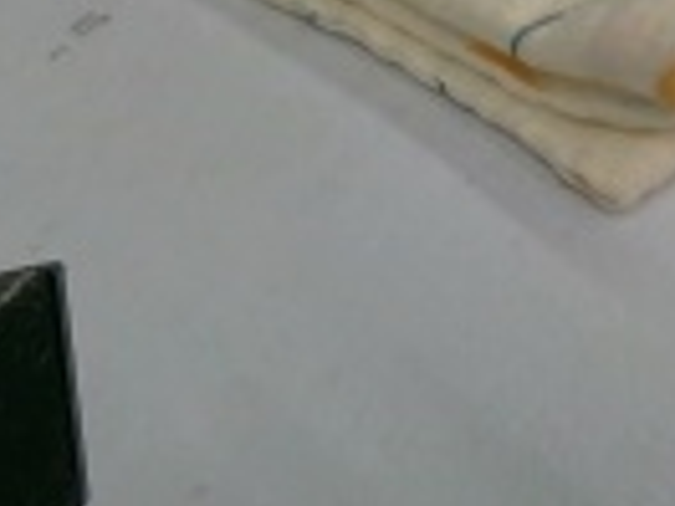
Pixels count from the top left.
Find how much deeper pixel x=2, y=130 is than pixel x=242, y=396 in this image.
4.9 centimetres
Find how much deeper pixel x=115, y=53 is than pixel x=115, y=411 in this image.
5.6 centimetres
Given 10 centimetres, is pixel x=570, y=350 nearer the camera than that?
nope
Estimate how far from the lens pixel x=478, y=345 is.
17.0 centimetres
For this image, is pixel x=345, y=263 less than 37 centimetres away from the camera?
yep
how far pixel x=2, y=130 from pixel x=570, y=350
12.0 centimetres
